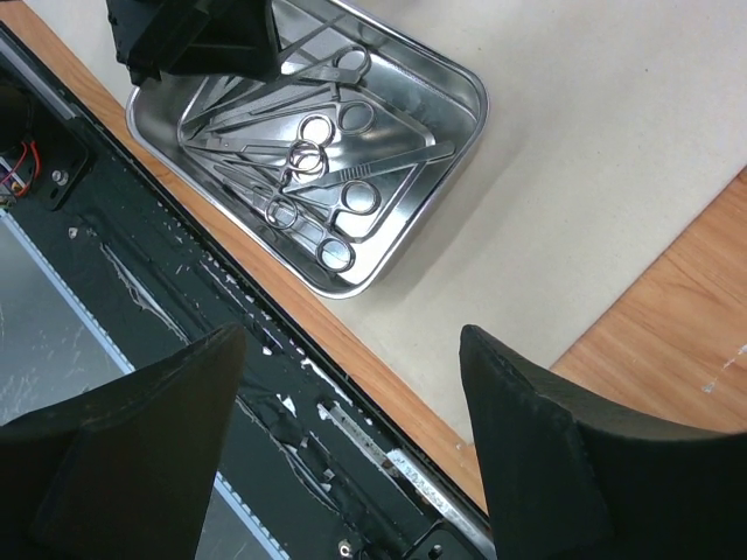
> Ignoring left-right and up-down, how far ahead of the fingers along the approach axis is the tray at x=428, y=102? Round it. Tell me briefly.
21 centimeters more.
> Is the gripper pointing at the tray tightly enough, meaning within 3.2 centimeters?
No.
